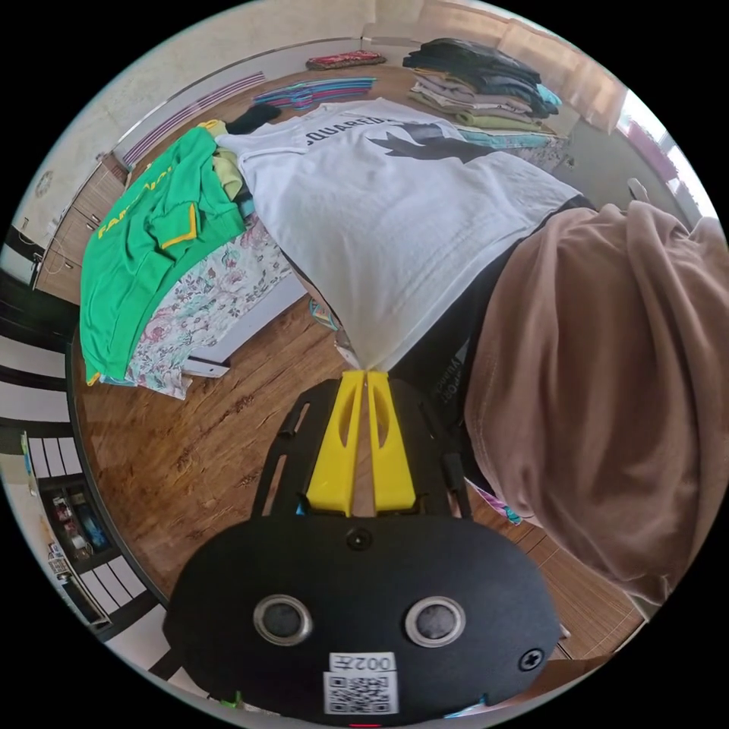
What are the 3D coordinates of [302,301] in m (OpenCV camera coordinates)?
(-0.369, -0.391, 1.130)

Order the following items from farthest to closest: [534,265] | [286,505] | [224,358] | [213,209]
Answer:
[224,358], [213,209], [534,265], [286,505]

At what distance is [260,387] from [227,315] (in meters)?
0.50

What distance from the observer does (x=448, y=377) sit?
20.5 centimetres

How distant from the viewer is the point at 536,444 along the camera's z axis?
0.485ft

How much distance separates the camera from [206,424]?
42.19 inches

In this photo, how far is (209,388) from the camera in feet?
3.61

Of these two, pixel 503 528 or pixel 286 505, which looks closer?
pixel 286 505

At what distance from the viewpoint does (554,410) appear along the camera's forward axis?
135 mm

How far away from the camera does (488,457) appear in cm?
18.8

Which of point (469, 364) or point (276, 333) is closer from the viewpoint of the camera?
point (469, 364)

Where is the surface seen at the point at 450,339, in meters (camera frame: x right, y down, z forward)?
(0.081, -0.032, 0.202)

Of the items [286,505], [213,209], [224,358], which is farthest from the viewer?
[224,358]

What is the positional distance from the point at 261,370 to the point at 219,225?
0.85 m

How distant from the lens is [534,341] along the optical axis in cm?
14.5

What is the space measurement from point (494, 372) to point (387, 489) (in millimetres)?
154

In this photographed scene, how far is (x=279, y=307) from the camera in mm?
978

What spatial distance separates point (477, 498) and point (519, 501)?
1.22m

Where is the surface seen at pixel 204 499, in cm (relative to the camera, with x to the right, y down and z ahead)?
(-107.8, 84.2, 100.5)

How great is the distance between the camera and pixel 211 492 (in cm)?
101.3

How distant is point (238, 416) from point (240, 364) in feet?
0.99

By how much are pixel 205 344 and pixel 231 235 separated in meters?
0.49

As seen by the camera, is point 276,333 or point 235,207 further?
point 276,333
